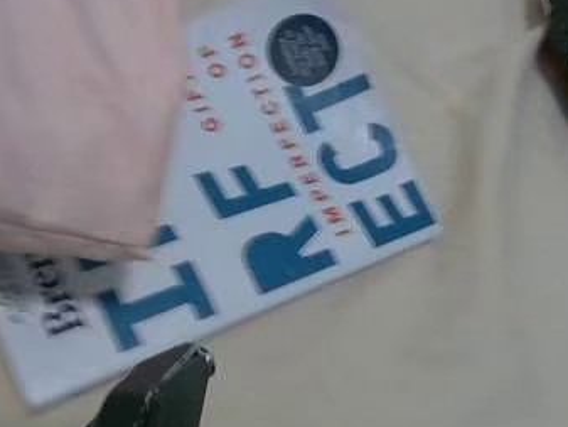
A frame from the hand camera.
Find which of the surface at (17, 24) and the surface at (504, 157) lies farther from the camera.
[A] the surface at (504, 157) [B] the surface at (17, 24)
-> A
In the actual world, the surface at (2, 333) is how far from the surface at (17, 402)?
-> 1 in
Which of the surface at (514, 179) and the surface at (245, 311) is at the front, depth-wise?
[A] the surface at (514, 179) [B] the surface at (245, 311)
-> B
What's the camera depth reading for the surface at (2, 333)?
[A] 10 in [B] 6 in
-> A
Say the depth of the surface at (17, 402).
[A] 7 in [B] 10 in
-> B
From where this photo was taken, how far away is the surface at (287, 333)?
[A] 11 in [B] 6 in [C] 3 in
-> A
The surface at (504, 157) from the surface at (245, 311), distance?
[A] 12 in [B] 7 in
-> B
